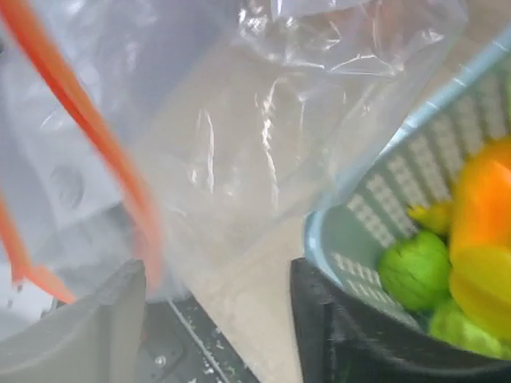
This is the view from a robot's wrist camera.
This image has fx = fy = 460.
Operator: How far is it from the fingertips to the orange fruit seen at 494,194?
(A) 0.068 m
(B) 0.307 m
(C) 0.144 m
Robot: B
